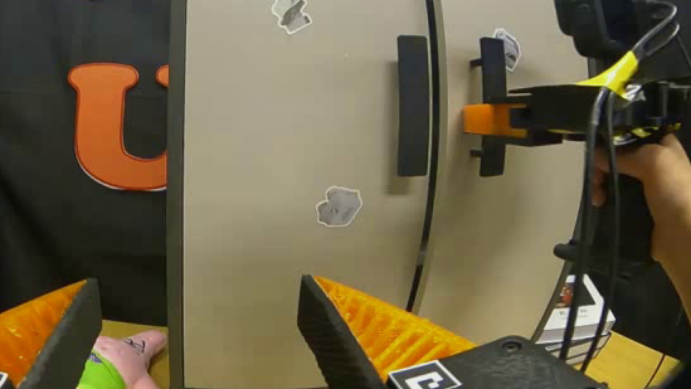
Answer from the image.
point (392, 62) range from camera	38 cm
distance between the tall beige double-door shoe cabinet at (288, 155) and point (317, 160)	3 cm
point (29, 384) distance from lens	7 cm
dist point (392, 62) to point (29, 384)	39 cm
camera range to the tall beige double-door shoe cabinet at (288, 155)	38 cm
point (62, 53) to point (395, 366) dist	90 cm
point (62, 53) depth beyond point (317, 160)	26 cm
